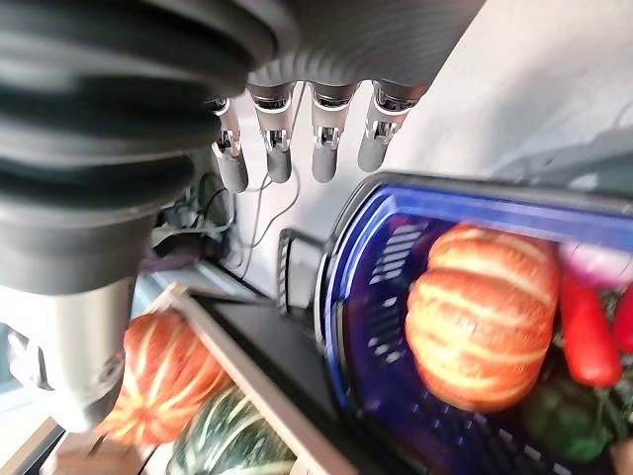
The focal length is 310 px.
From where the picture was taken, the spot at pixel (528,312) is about 31.1 centimetres away.
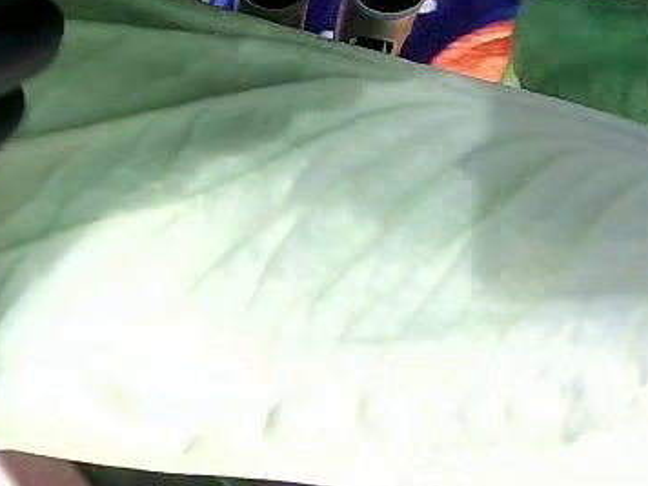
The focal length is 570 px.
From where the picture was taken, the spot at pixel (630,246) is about 11.0 centimetres away.
